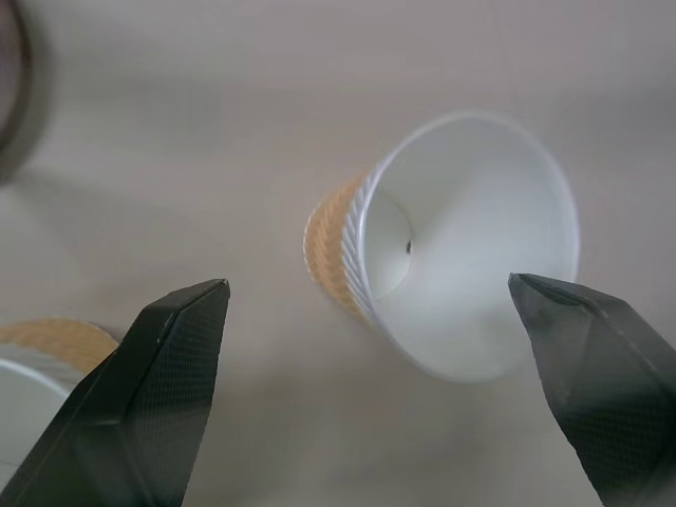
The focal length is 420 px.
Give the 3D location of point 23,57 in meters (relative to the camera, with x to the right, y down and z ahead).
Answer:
(-0.115, -0.073, 0.153)

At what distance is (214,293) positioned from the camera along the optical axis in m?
0.091

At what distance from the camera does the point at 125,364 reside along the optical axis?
6.4 cm

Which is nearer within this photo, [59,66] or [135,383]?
[135,383]

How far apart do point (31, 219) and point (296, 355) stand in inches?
4.78

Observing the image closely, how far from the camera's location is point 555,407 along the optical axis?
83mm

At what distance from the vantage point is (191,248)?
7.04 inches

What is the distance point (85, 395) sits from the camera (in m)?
0.060

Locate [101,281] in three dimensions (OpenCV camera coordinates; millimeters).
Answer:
(-93, 11, 166)

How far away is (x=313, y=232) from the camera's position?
0.617 ft

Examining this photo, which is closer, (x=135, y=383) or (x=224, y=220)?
(x=135, y=383)

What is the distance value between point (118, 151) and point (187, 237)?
0.043m

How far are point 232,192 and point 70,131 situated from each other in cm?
6.6

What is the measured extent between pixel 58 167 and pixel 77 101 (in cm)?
2.7

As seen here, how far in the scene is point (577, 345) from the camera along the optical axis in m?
0.076

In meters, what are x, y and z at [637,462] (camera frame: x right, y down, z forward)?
(0.046, 0.032, 0.063)

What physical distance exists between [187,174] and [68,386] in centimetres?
10.6

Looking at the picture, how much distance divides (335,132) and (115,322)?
13.0 cm

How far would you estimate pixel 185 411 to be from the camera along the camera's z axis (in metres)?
0.073

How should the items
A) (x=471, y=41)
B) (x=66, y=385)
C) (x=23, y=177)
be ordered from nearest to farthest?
(x=66, y=385), (x=23, y=177), (x=471, y=41)

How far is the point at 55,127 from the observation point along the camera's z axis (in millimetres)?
158

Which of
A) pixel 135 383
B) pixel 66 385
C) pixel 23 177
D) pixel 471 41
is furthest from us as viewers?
pixel 471 41

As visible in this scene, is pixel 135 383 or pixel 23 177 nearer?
pixel 135 383
